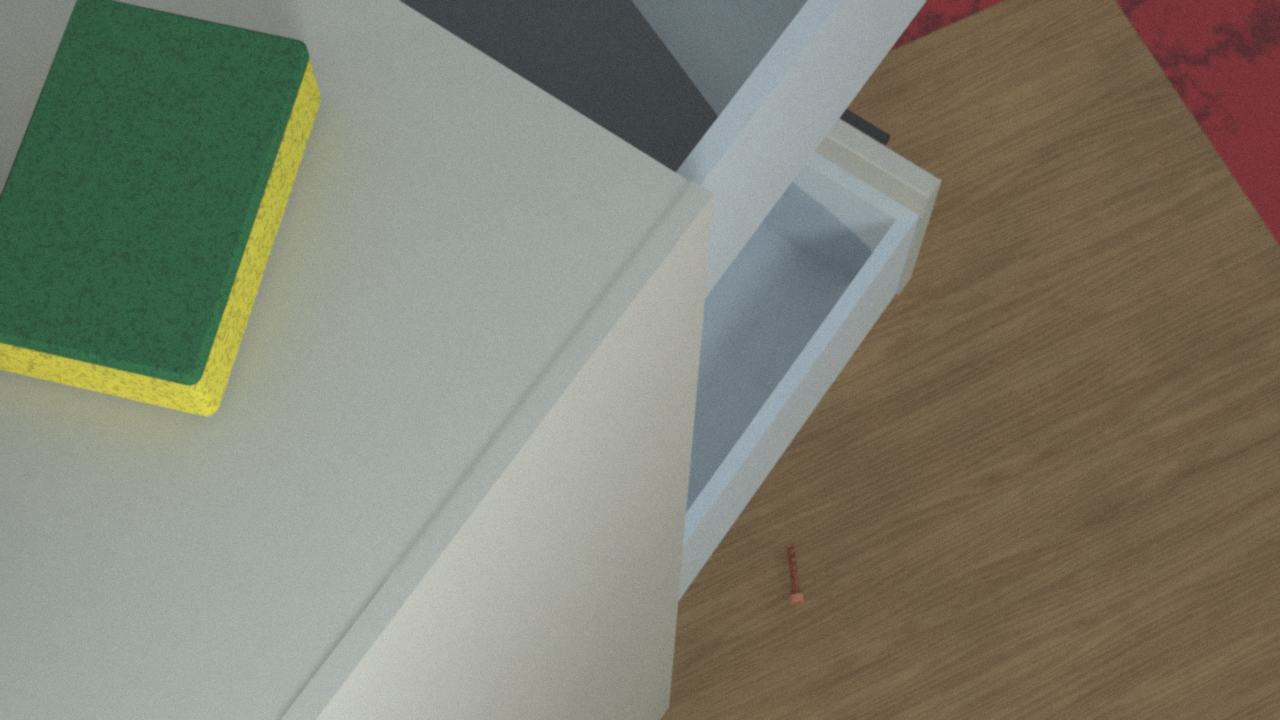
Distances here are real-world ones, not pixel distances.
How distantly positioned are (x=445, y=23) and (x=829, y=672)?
0.60 m

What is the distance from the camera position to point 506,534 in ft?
1.84

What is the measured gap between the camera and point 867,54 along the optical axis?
26.88 inches

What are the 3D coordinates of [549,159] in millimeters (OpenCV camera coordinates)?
(-24, -54, 551)

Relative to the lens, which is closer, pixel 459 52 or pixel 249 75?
pixel 249 75

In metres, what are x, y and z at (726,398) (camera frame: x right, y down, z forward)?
(0.045, 0.020, 1.075)

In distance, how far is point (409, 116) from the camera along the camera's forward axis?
1.822 ft

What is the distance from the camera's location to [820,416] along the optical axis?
122.0 cm

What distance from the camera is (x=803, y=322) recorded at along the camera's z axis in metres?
1.09

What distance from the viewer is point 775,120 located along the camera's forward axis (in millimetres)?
620

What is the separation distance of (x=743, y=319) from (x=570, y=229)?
553 millimetres

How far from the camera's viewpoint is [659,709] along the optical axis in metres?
1.12

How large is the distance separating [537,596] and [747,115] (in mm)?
167

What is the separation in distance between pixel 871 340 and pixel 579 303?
0.72 metres

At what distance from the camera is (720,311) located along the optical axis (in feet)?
3.58

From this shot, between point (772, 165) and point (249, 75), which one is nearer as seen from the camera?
point (249, 75)

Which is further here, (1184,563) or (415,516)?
(1184,563)
